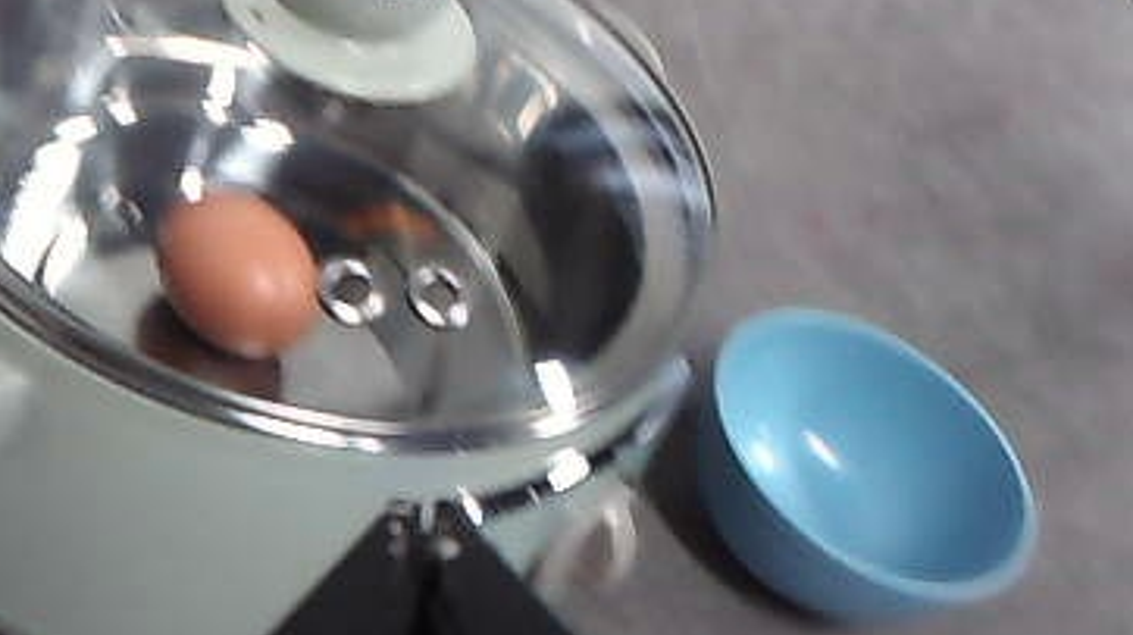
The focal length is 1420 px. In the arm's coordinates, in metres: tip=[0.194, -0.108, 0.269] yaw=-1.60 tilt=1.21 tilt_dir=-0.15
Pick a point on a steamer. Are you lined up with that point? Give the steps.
Steamer: at (120, 480)
Spot straight below the gripper: below the picture
Error right in the picture: about -0.023 m
Error up in the picture: about 0.124 m
Picture right, in the arm's axes = (cos(yaw), sin(yaw)) = (cos(-1.60), sin(-1.60)) = (-0.029, -1.000)
Picture up, in the arm's axes = (-sin(yaw), cos(yaw)) = (1.000, -0.029)
Move = error right * picture right + error up * picture up = -0.023 * (-0.029, -1.000) + 0.124 * (1.000, -0.029) = (0.125, 0.019) m
Goal = tip + move = (0.194, -0.108) + (0.125, 0.019) = (0.319, -0.089) m
Distance to move = sqrt(0.125^2 + 0.019^2) = 0.126 m
Lined up (within 0.02 m)? 0.126 >= 0.02, so no
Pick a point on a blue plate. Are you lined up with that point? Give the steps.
Blue plate: at (862, 464)
Spot straight below the gripper: below the picture
Error right in the picture: about 0.246 m
Error up in the picture: about 0.260 m
Picture right, in the arm's axes = (cos(yaw), sin(yaw)) = (cos(-1.60), sin(-1.60)) = (-0.029, -1.000)
Picture up, in the arm's axes = (-sin(yaw), cos(yaw)) = (1.000, -0.029)
Move = error right * picture right + error up * picture up = 0.246 * (-0.029, -1.000) + 0.260 * (1.000, -0.029) = (0.253, -0.254) m
Goal = tip + move = (0.194, -0.108) + (0.253, -0.254) = (0.447, -0.362) m
Distance to move = sqrt(0.253^2 + (-0.254)^2) = 0.359 m
Lined up (within 0.02 m)? 0.359 >= 0.02, so no
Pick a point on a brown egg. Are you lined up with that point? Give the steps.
Brown egg: at (236, 273)
Spot straight below the gripper: below the picture
Error right in the picture: about -0.001 m
Error up in the picture: about 0.222 m
Picture right, in the arm's axes = (cos(yaw), sin(yaw)) = (cos(-1.60), sin(-1.60)) = (-0.029, -1.000)
Picture up, in the arm's axes = (-sin(yaw), cos(yaw)) = (1.000, -0.029)
Move = error right * picture right + error up * picture up = -0.001 * (-0.029, -1.000) + 0.222 * (1.000, -0.029) = (0.222, -0.005) m
Goal = tip + move = (0.194, -0.108) + (0.222, -0.005) = (0.416, -0.113) m
Distance to move = sqrt(0.222^2 + (-0.005)^2) = 0.222 m
Lined up (within 0.02 m)? 0.222 >= 0.02, so no
